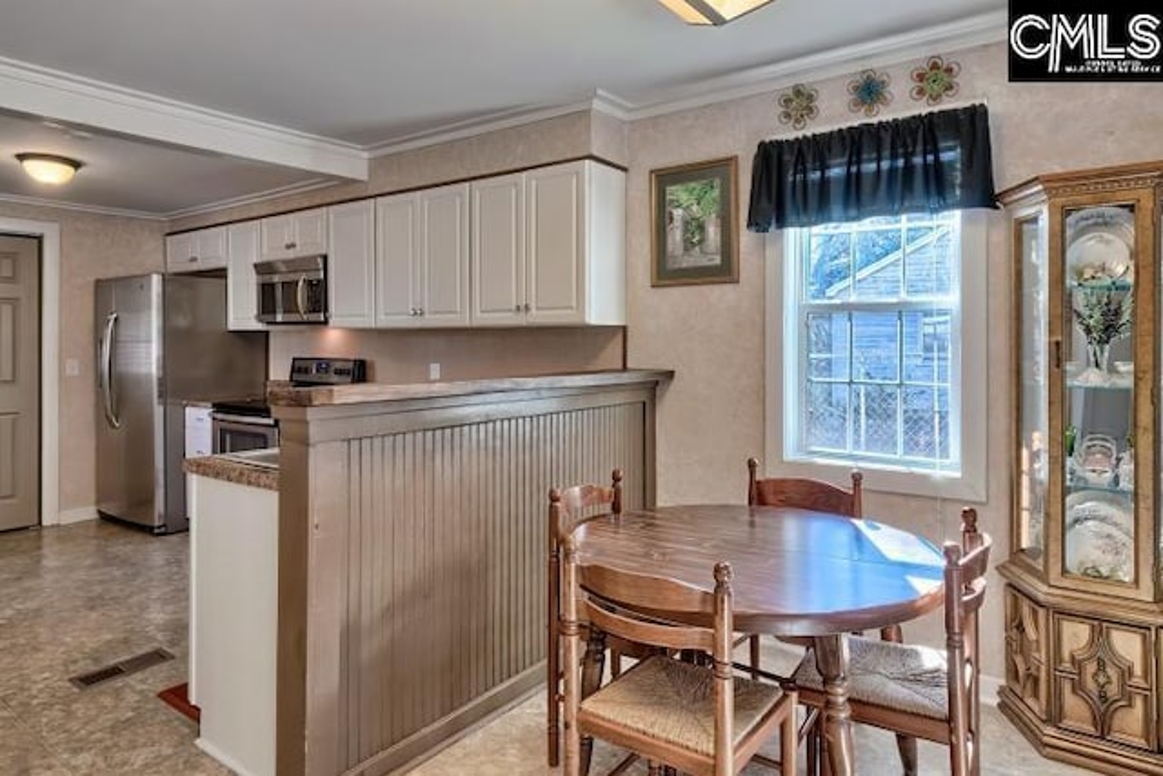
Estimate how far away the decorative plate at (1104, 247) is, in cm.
238.5
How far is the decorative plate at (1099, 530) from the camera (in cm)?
239.9
